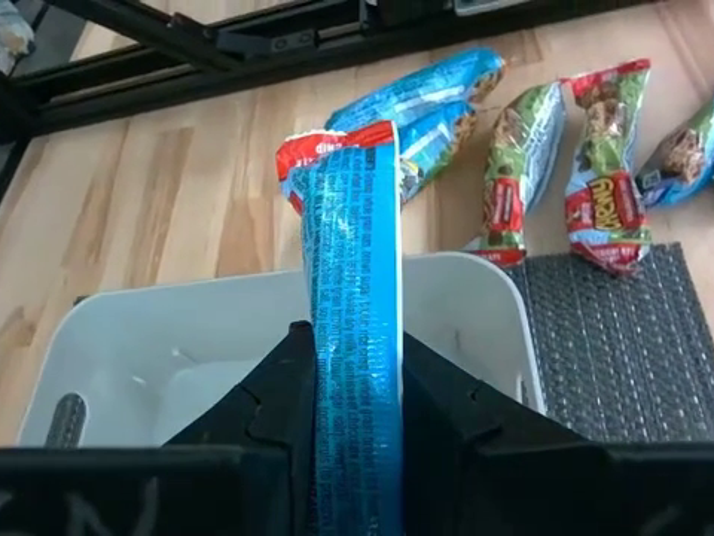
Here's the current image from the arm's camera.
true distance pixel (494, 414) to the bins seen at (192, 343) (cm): 20
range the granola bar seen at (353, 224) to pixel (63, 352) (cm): 18
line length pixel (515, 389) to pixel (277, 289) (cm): 10
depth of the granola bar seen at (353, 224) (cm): 9
